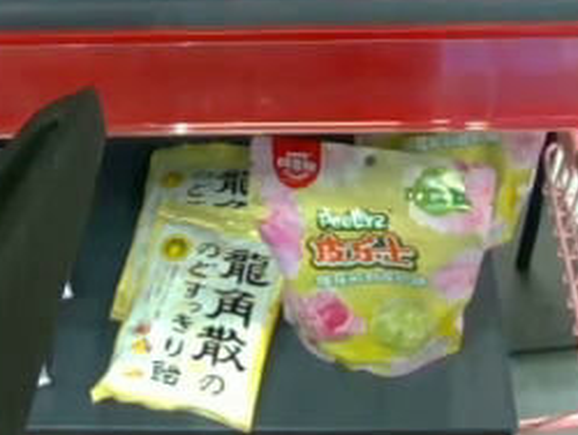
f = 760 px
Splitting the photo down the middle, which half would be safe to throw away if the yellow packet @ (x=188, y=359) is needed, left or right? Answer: Right.
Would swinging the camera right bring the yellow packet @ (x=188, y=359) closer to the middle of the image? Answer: No.
